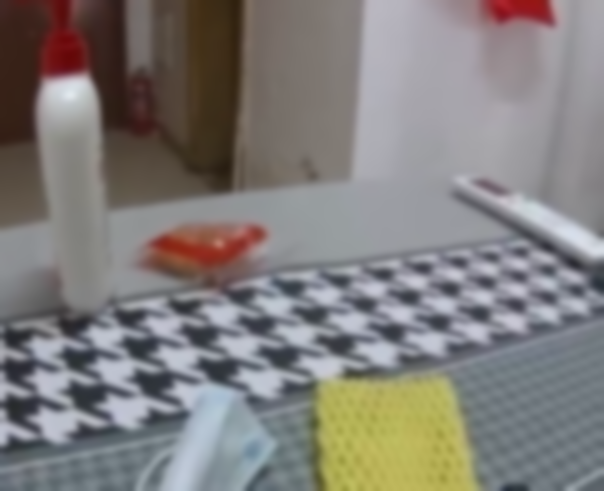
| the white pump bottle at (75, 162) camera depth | 1.0 feet |
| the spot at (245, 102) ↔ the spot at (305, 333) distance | 6.3 feet |
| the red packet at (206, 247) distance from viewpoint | 1.3 feet |
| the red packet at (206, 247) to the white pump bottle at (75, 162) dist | 0.4 feet |
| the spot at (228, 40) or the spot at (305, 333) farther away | the spot at (228, 40) |
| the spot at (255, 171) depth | 7.1 feet |
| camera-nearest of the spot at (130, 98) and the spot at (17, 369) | the spot at (17, 369) |
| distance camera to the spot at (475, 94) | 5.1 feet |
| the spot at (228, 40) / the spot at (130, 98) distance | 3.9 feet |
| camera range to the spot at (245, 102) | 7.0 feet |
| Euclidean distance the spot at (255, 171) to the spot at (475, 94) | 3.0 feet |
